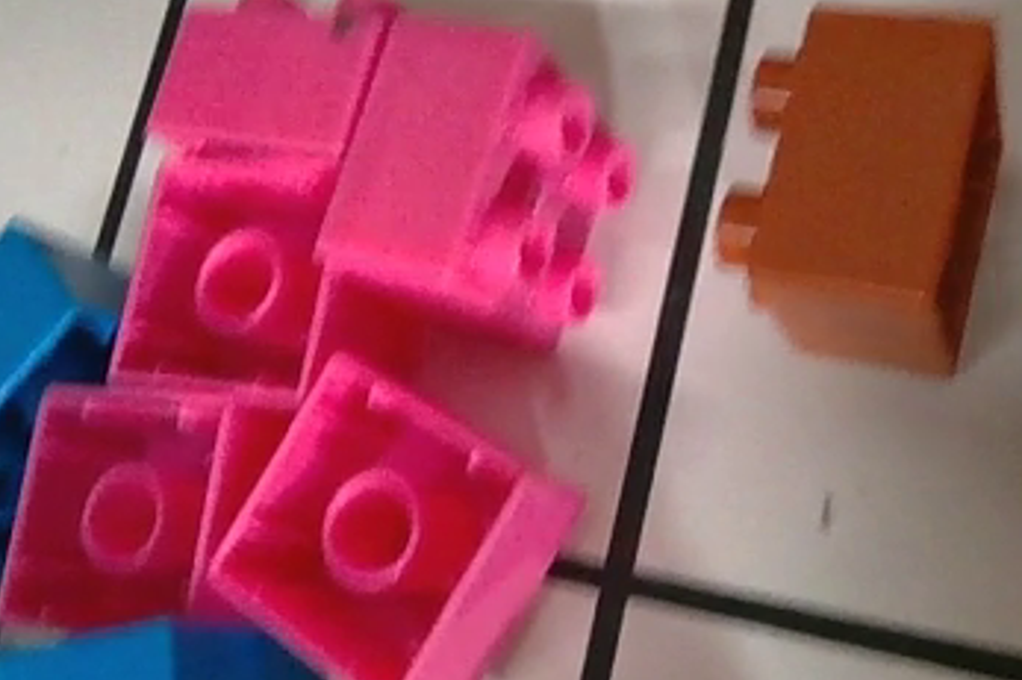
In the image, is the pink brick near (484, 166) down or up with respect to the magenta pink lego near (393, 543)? up
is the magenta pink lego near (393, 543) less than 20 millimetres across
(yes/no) no
